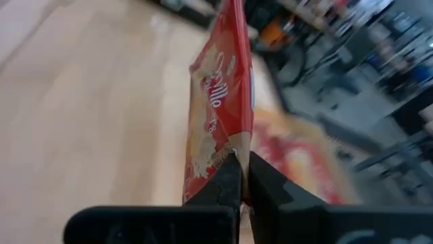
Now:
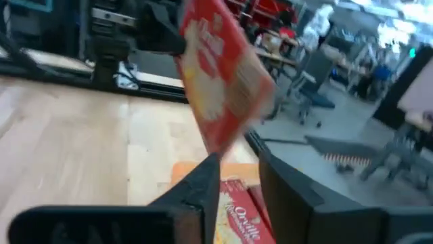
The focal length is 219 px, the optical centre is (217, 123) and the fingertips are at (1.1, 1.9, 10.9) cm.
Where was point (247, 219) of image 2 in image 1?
[271, 160]
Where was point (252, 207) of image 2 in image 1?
[275, 153]
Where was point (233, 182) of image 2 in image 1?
[262, 126]
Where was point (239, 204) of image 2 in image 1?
[266, 145]
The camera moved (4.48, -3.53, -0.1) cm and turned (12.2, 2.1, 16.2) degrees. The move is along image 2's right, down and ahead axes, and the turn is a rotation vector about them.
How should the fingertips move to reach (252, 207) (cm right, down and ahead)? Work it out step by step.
Same point in image 1: (275, 153)
Lens distortion: small
With the camera's turn undone = (275, 153) rotated by (-12.2, -2.1, -16.2) degrees = (282, 184)
Disparity in x = 282 - 252 = 30 px
Pixels from centre = 282 - 217 = 65 px
Depth = (focal length × move right - pixels from centre × move ahead) / disparity = (219 × 4.48 - 65 × (-0.1)) / 30 = (981.12 - (-6.5)) / 30 = 987.62 / 30 = 32.9 cm
Right of the camera = (x - centre x) × depth / focal length = (252 - 217) × 32.9 / 219 = 5.3 cm
Down from the camera = (y - centre y) × depth / focal length = (207 - 123) × 32.9 / 219 = 12.6 cm
From the fingertips = (right, down, depth) - fingertips = (5.3, 12.6, 32.9) - (1.1, 1.9, 10.9) = (4.2, 10.7, 22.0) cm
Between the fingers? no
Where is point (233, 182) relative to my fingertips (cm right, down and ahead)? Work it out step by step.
Same point in image 1: (262, 126)
Lens distortion: small
With the camera's turn undone = (262, 126) rotated by (-12.2, -2.1, -16.2) degrees = (260, 161)
Disparity in x = 260 - 233 = 27 px
Pixels from centre = 260 - 217 = 43 px
Depth = (focal length × move right - pixels from centre × move ahead) / disparity = (219 × 4.48 - 43 × (-0.1)) / 27 = (981.12 - (-4.3)) / 27 = 985.42 / 27 = 36.5 cm
Right of the camera = (x - centre x) × depth / focal length = (233 - 217) × 36.5 / 219 = 2.7 cm
Down from the camera = (y - centre y) × depth / focal length = (182 - 123) × 36.5 / 219 = 9.8 cm
From the fingertips = (right, down, depth) - fingertips = (2.7, 9.8, 36.5) - (1.1, 1.9, 10.9) = (1.6, 7.9, 25.6) cm
Between the fingers? no
